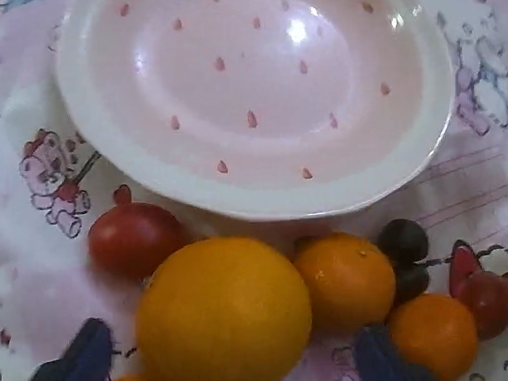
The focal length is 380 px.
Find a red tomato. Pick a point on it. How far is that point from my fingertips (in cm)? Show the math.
Where the fingertips would meet: at (231, 325), depth ≈ 13.1 cm
Red tomato: at (132, 237), depth ≈ 14.2 cm
Ahead = object depth - fingertip depth = 14.2 - 13.1 = 1.1 cm
Right of the fingertips ≈ -3.8 cm
Down from the fingertips ≈ -3.0 cm
Total distance = √(ahead² + right² + down²) = √(1.1² + (-3.8)² + (-3.0)²) = 5.0 cm
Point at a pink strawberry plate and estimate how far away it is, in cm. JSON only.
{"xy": [252, 67], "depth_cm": 18.7}
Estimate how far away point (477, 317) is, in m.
0.142
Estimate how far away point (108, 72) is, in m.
0.169
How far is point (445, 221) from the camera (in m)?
0.173
